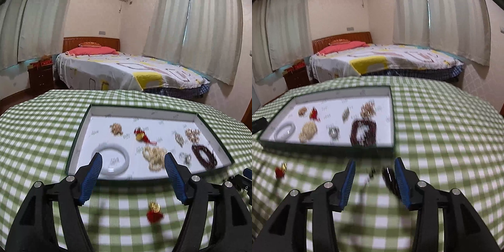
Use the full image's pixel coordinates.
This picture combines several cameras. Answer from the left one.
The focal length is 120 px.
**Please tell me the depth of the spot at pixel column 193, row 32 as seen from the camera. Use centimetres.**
roughly 112 centimetres

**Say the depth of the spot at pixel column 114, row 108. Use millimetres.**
roughly 317 millimetres

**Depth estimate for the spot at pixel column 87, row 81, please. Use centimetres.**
roughly 88 centimetres

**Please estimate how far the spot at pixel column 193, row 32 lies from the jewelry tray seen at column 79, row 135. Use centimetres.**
roughly 196 centimetres

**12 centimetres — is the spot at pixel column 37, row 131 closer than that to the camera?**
no

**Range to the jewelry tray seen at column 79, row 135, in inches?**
roughly 9 inches

